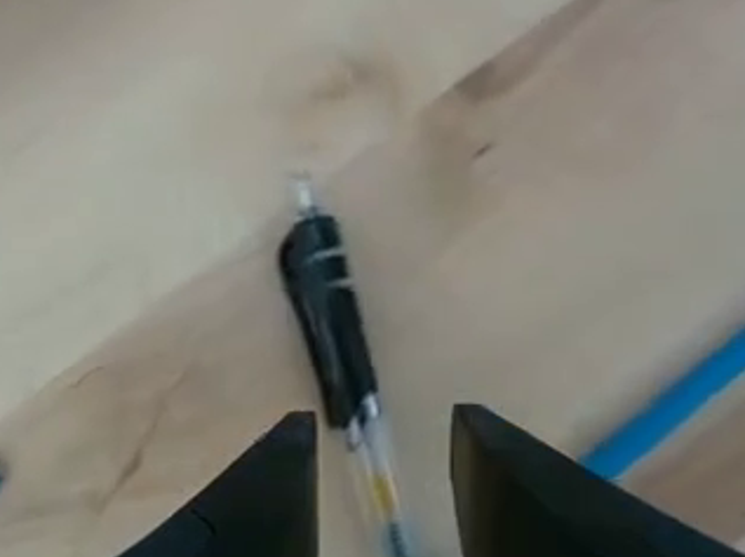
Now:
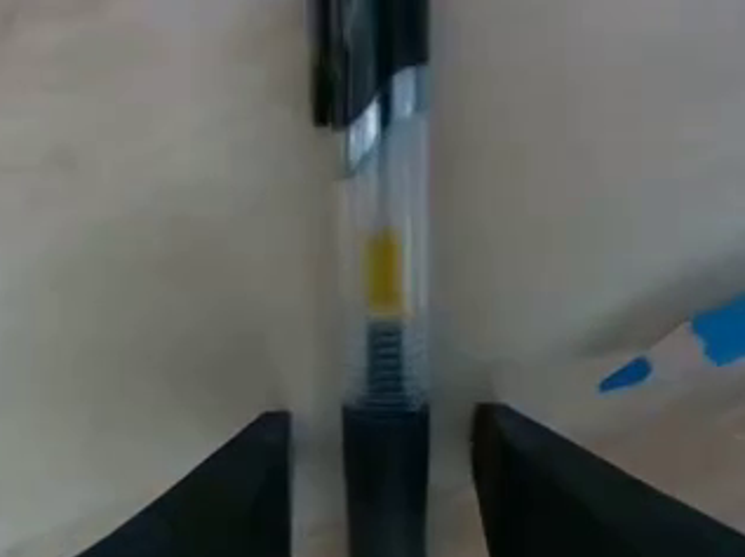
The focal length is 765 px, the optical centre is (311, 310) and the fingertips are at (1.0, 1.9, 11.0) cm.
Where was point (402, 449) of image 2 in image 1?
out of view
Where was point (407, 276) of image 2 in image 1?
[394, 494]
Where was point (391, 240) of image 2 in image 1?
[382, 478]
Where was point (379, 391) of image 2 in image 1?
out of view
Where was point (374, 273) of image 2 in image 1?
[378, 501]
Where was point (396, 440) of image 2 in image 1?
out of view
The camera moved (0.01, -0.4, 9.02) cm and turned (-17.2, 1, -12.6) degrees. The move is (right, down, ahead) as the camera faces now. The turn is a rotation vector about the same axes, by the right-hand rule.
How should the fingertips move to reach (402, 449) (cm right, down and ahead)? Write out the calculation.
Match in image 1: out of view, so can't triangulate
Depth by eye ≈ 10.4 cm
Right of the camera = (x - centre x) * depth / focal length = (402 - 311) * 10.4 / 765 = 1.2 cm
Down from the camera = (y - centre y) * depth / focal length = (449 - 310) * 10.4 / 765 = 1.9 cm
From the fingertips = (right, down, depth) - fingertips = (1.2, 1.9, 10.4) - (1.0, 1.9, 11.0) = (0.2, 0.0, -0.6) cm
If I closed now, would that point be between the fingertips? yes
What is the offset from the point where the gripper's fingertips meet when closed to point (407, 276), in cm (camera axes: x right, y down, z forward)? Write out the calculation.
Match in image 1: (394, 494)
Lens distortion: small
Corrected for the turn = (394, 494) rotated by (17.2, -1, 12.6) degrees = (362, 274)
Parallax in x = 362 - 407 = -45 px
Pixels from centre = 362 - 311 = 51 px
Depth = (focal length * move right - pixels from centre * move ahead) / parallax = (765 * 0.01 - 51 * 9.02) / (-45) = (7.65 - 460.02) / (-45) = -452.37 / (-45) = 10.1 cm
Right of the camera = (x - centre x) * depth / focal length = (407 - 311) * 10.1 / 765 = 1.3 cm
Down from the camera = (y - centre y) * depth / focal length = (276 - 310) * 10.1 / 765 = -0.4 cm
From the fingertips = (right, down, depth) - fingertips = (1.3, -0.4, 10.1) - (1.0, 1.9, 11.0) = (0.3, -2.3, -0.9) cm
If I closed now, would that point be between the fingertips? no
